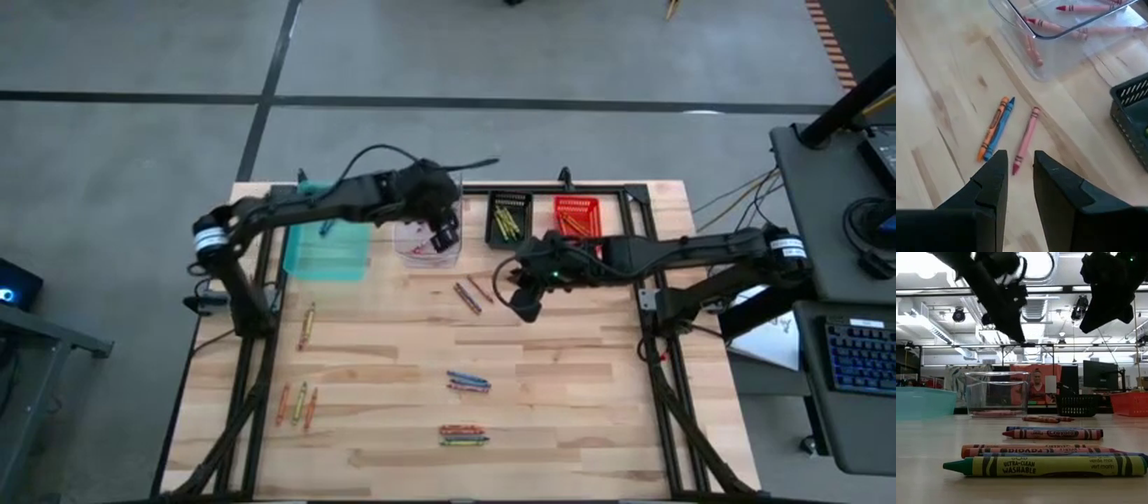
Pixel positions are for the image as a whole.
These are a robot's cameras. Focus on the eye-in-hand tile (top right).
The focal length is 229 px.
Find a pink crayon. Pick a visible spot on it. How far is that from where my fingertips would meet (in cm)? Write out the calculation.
Where the fingertips would meet: at (1024, 163), depth ~ 10.9 cm
Pink crayon: at (1025, 139), depth ~ 28.3 cm
Ahead = object depth - fingertip depth = 28.3 - 10.9 = 17.4 cm
Right of the fingertips ~ 1.8 cm
Down from the fingertips ~ 0.0 cm
Straight-line distance = sqrt(ahead**2 + right**2 + down**2) = sqrt(17.4**2 + 1.8**2 + 0.0**2) = 17.5 cm
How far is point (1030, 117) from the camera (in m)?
0.297
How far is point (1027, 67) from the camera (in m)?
0.326
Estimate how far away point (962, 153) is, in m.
0.288
